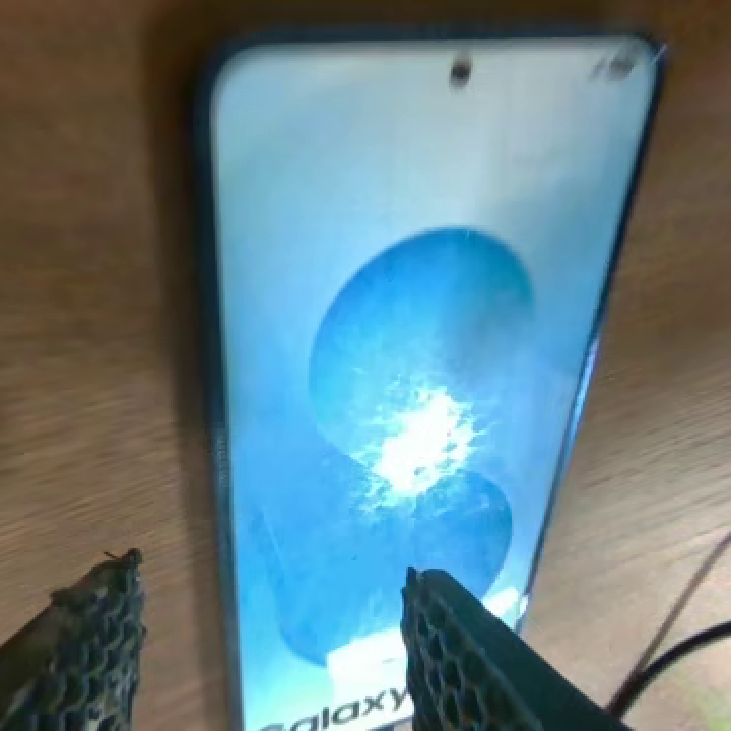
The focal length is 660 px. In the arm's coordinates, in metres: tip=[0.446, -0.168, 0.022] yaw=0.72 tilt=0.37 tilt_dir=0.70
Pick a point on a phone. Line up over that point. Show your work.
Phone: pixel (421, 161)
Spot straight below the gripper: (233, 509)
Gap right in the image ~ 0.029 m
Gap up in the image ~ 0.057 m
Image right, in the arm's axes = (cos(yaw), sin(yaw)) = (cos(0.72), sin(0.72)) = (0.752, 0.659)
Image up, in the arm's axes = (-sin(yaw), cos(yaw)) = (-0.659, 0.752)
Move = gap right * image right + gap up * image up = 0.029 * (0.752, 0.659) + 0.057 * (-0.659, 0.752) = (-0.016, 0.062) m
Goal = tip + move = (0.446, -0.168) + (-0.016, 0.062) = (0.430, -0.106) m
Length of the move = sqrt((-0.016)**2 + 0.062**2) = 0.064 m
Lined up before the move (within 0.02 m)? 0.064 >= 0.02, so no
